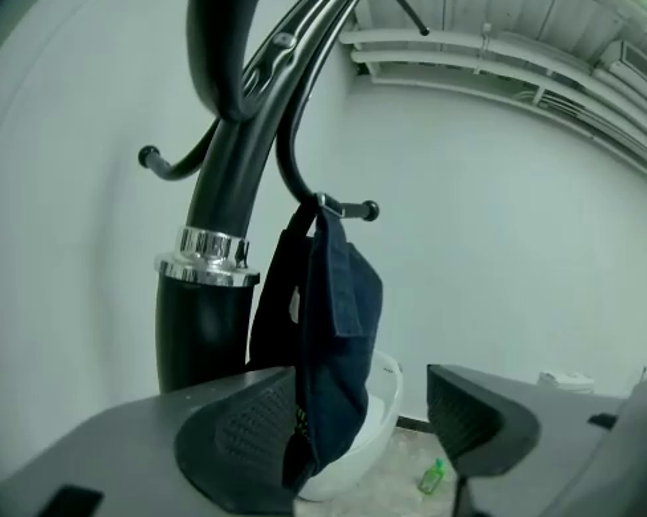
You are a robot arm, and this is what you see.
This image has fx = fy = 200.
**Guess how far point (310,365) is from the lens.**
9.7 cm

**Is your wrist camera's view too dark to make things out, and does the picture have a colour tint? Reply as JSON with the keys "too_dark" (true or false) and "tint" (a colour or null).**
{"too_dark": false, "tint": "green"}

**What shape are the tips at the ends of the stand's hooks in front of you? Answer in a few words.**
Rounded knobs

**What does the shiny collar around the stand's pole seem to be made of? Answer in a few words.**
Polished, chrome-like metal

**What's the front-to-back distance from the black metal coat stand at (234,125) to point (305,123), relative to the camera?**
98.4 cm

